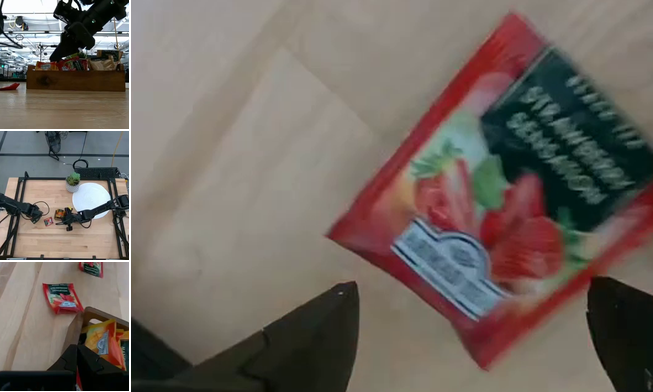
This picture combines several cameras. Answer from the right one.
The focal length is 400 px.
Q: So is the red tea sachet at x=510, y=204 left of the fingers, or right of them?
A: Right
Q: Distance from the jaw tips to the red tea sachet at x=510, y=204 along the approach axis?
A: 0.7 centimetres
